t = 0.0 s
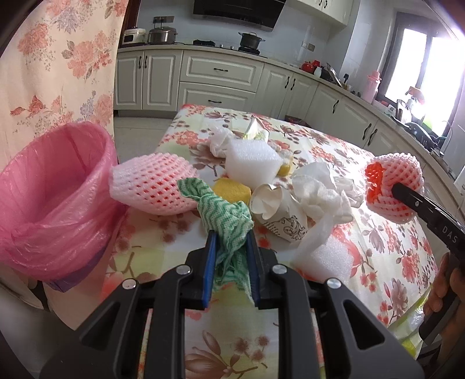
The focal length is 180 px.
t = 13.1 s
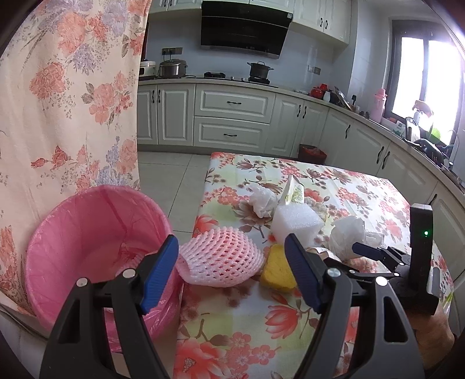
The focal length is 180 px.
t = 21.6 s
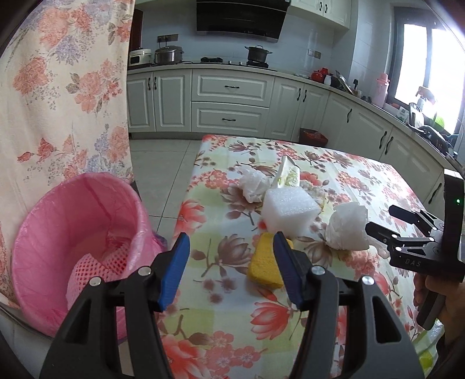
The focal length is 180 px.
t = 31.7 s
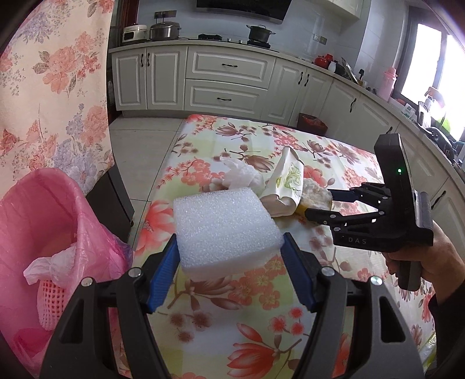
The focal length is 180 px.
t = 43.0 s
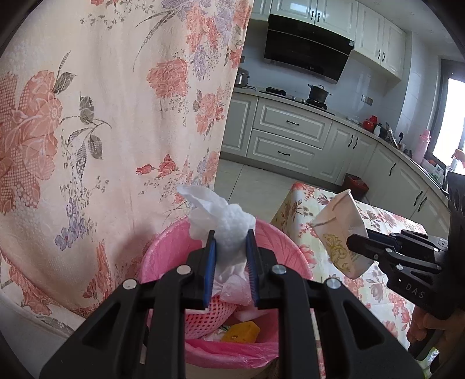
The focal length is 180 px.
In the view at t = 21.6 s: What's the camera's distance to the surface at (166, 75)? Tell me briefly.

The distance from the camera to the surface at (166, 75) is 1304 millimetres.

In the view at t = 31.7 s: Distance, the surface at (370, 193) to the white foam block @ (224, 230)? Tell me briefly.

Straight-line distance, the surface at (370, 193) to the white foam block @ (224, 230): 215 millimetres.

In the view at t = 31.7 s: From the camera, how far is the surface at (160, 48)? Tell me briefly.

Looking through the camera, the surface at (160, 48) is about 1064 millimetres away.

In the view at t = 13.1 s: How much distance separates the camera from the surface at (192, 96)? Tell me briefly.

The camera is separated from the surface at (192, 96) by 1461 millimetres.

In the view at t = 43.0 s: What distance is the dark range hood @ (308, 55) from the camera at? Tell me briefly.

Relative to the camera, the dark range hood @ (308, 55) sits at a depth of 1382 millimetres.

